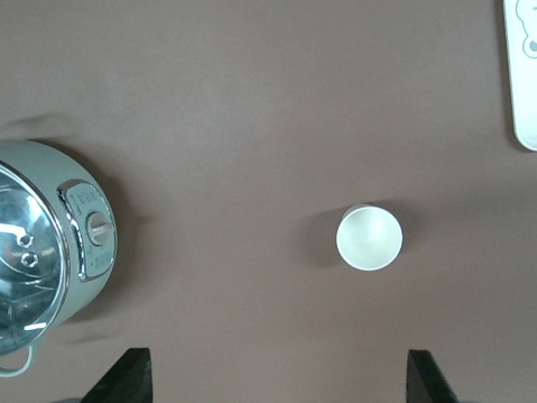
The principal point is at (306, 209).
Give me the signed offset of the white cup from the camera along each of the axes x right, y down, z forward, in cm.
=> (7.9, 2.9, 55.8)
